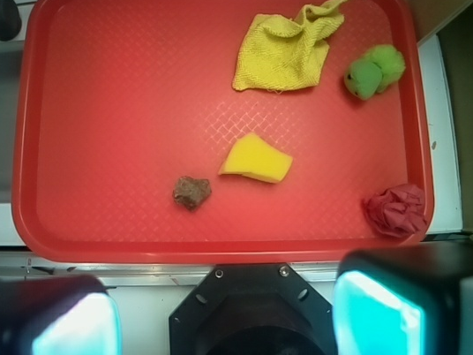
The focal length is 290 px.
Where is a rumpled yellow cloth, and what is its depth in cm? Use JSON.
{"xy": [287, 47], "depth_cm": 28.5}
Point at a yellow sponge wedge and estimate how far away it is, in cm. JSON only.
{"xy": [256, 159], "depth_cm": 26.5}
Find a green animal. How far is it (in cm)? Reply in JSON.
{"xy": [375, 71], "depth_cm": 27.2}
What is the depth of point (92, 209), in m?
0.284
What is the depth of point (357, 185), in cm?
29.4
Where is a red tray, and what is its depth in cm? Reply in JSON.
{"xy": [120, 92], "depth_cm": 29.4}
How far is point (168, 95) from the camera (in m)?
0.295
